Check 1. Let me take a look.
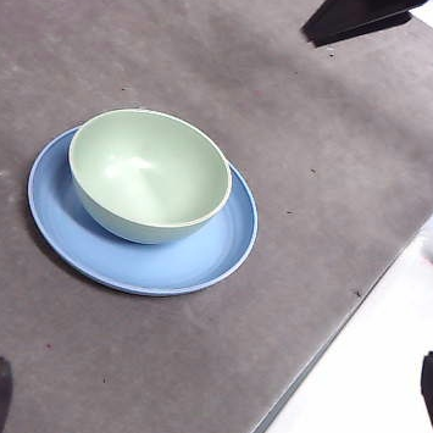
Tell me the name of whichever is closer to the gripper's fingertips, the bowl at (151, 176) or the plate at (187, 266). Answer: the plate
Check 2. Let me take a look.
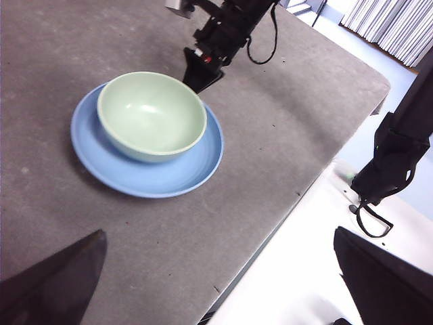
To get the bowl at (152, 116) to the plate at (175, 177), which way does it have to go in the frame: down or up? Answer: down
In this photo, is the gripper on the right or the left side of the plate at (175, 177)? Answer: right
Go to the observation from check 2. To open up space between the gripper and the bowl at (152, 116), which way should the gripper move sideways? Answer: right
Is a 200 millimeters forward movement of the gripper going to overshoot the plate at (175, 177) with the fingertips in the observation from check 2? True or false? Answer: false
